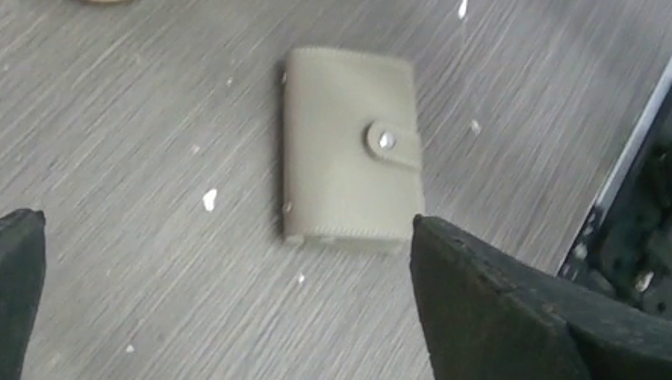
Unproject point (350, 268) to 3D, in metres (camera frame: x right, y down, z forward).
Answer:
(0.006, 0.042, 0.361)

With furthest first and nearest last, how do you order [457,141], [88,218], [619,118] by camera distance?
[619,118], [457,141], [88,218]

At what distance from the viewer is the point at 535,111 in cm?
45.6

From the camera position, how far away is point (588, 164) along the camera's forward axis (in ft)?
1.532

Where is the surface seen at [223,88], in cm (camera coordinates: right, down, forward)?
(-6.2, -5.5, 34.9)

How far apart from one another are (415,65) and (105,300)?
23.6 centimetres

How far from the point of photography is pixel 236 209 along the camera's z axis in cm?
33.7

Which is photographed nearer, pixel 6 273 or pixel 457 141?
pixel 6 273

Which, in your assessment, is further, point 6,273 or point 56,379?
point 56,379

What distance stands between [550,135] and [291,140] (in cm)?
19.9

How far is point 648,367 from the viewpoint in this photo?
0.231 feet

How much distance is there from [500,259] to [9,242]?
0.089 meters

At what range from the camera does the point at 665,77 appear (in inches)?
20.84

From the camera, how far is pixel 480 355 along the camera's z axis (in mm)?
113

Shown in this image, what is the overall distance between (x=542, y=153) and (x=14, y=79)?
0.328 m

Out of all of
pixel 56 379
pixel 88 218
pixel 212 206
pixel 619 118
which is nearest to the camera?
pixel 56 379

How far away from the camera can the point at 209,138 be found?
0.339m

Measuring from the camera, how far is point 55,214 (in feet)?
0.959

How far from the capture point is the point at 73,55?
31.2 centimetres

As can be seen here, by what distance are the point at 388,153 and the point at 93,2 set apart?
0.175 metres

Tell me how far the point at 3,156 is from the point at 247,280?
0.437 feet

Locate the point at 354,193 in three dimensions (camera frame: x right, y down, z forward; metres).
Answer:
(0.008, 0.001, 0.343)

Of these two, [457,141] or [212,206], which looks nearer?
[212,206]
